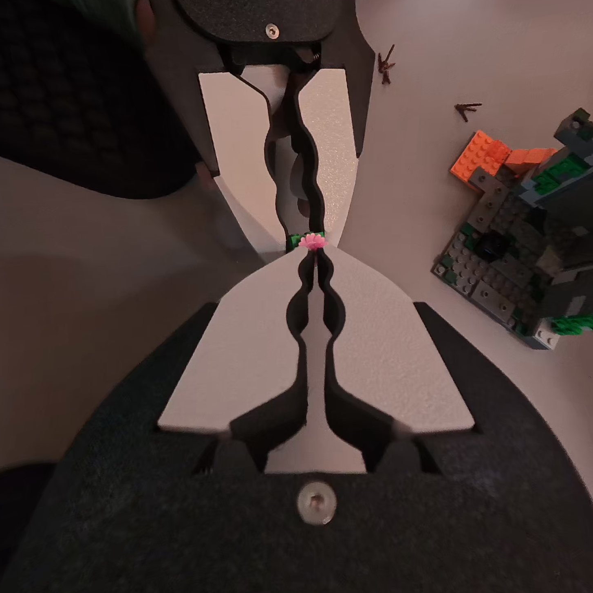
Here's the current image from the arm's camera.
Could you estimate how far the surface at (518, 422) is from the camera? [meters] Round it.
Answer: 0.06 meters
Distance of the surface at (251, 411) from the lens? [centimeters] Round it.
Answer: 7 centimeters
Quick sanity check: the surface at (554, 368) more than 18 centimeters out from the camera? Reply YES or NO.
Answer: YES
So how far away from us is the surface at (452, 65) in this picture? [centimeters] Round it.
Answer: 27 centimeters
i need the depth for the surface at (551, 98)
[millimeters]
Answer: 271 millimeters
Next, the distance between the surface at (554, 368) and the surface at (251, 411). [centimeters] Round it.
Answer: 27 centimeters
